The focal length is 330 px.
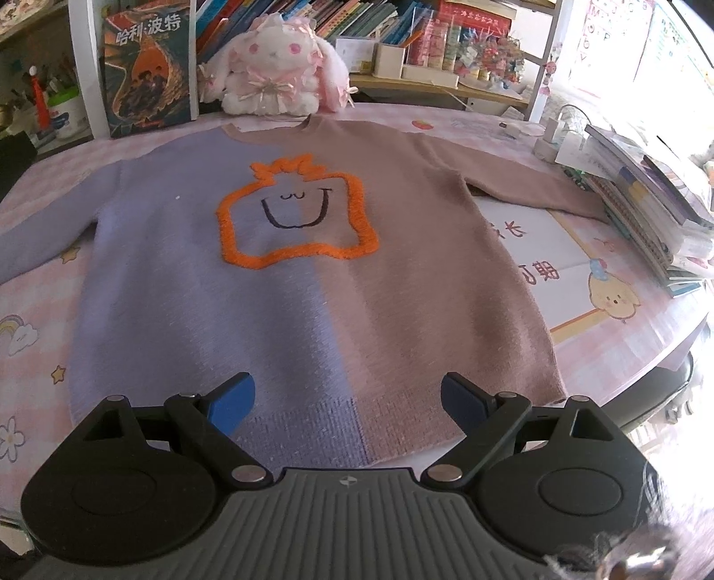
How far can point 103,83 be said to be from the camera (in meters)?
0.361

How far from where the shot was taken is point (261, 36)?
0.367m

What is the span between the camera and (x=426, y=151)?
0.404 m

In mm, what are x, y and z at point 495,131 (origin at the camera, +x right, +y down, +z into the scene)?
(287, -317, 535)

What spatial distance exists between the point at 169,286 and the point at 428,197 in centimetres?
25.7

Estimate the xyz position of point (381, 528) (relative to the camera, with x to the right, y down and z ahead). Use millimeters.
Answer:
(6, 36, 42)

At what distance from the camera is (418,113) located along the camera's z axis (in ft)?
1.749

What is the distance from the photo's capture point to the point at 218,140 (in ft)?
1.232

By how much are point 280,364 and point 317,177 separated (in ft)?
0.702

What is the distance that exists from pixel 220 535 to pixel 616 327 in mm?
363

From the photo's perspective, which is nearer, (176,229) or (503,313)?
(503,313)

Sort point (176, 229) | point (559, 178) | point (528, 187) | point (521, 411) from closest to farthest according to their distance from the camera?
point (521, 411) < point (176, 229) < point (528, 187) < point (559, 178)

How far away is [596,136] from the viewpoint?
0.359 m

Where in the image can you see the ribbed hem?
[357, 428]

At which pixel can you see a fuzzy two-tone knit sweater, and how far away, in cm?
[286,286], 22.9 cm

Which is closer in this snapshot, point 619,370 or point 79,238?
point 619,370

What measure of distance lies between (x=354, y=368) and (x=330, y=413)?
33mm

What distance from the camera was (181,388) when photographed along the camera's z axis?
0.570ft

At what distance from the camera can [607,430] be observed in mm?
61
